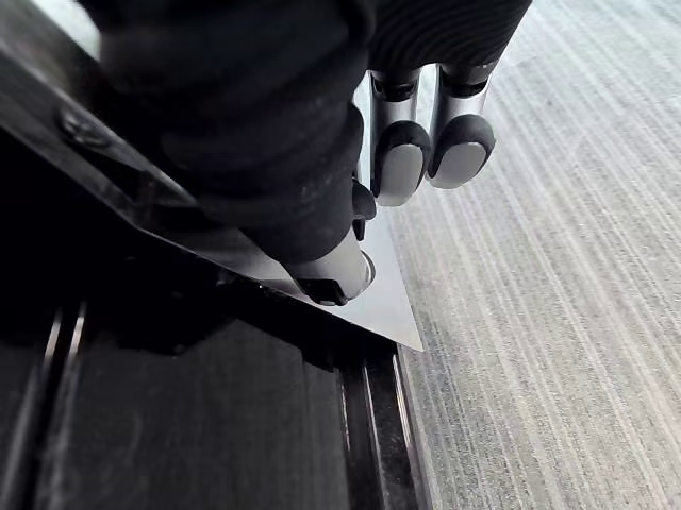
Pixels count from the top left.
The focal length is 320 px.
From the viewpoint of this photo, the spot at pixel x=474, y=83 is 10.8 cm away.
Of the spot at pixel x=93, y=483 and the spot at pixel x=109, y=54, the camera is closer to the spot at pixel x=109, y=54.
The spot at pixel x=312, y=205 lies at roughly 6.3 cm from the camera.
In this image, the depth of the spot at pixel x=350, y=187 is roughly 7.4 cm.
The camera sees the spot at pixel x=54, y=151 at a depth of 7.1 cm.
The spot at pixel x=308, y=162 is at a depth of 5.6 cm.
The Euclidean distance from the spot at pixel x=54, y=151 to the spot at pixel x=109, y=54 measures 4.9 cm.
